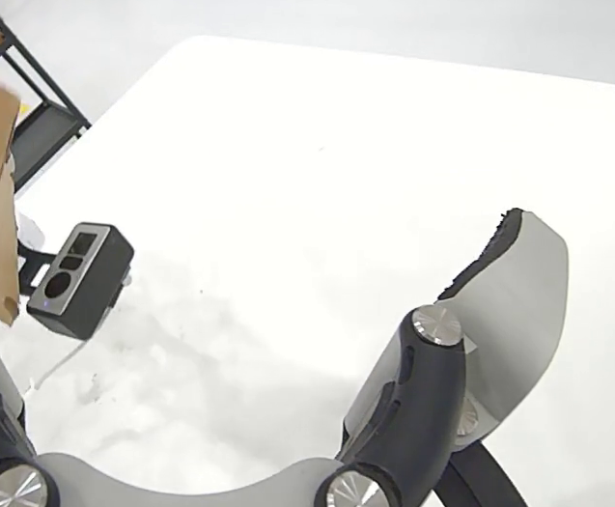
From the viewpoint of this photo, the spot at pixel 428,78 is 18.2 in away.
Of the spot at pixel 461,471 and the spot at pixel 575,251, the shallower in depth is the spot at pixel 461,471.
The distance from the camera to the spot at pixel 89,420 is 14.9 in.
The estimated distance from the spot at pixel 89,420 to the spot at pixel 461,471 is 14.5 in.
